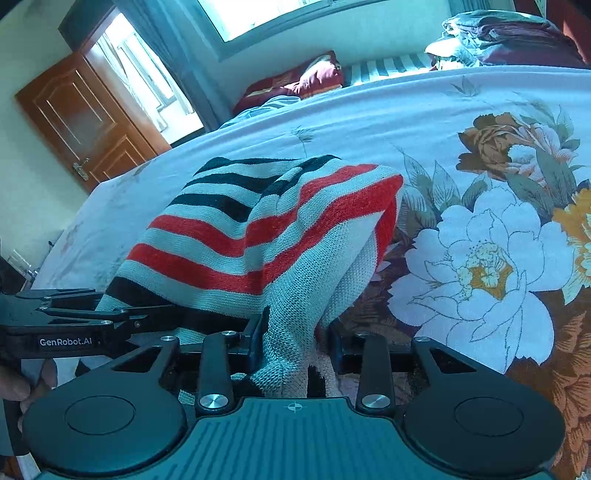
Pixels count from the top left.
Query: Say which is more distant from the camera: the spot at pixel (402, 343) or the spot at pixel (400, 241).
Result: spot at pixel (400, 241)
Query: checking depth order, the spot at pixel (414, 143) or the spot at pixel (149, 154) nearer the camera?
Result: spot at pixel (414, 143)
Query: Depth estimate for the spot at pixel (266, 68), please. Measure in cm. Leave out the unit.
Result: 153.3
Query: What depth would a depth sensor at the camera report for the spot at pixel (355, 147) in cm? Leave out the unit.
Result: 27.8
